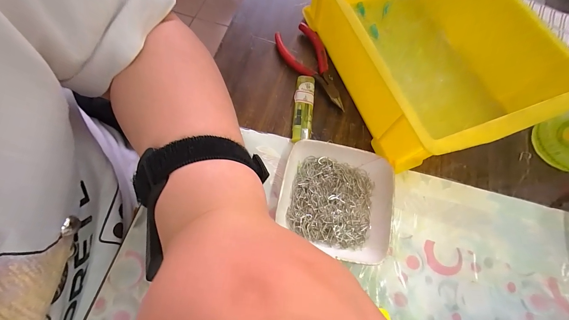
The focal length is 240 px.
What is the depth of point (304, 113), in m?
0.252
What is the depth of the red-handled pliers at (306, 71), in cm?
27.7
